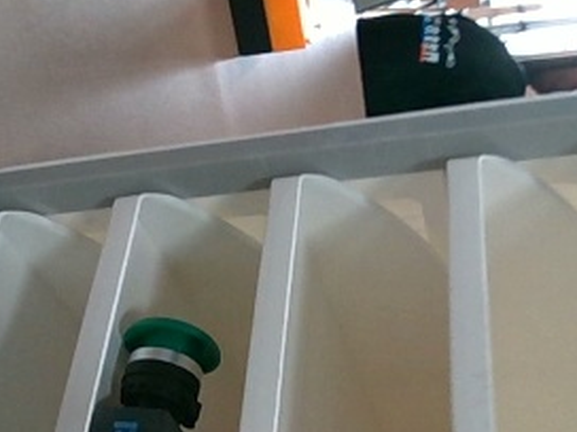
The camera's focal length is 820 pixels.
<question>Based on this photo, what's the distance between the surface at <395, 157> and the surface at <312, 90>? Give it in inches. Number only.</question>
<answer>31.5</answer>
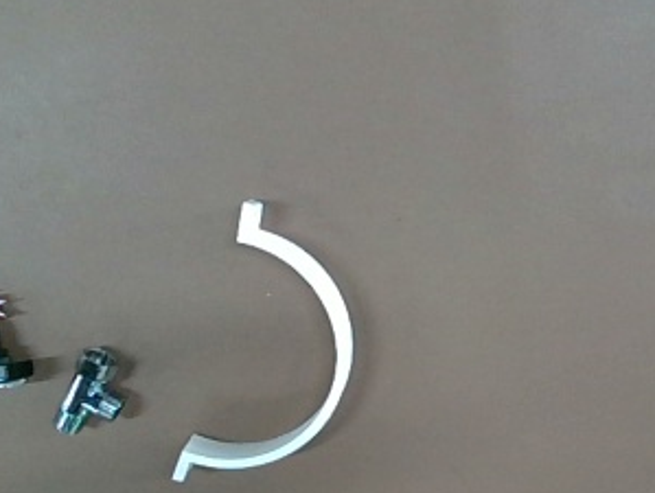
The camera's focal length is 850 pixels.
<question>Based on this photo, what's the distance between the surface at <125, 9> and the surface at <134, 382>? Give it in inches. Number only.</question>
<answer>9.6</answer>
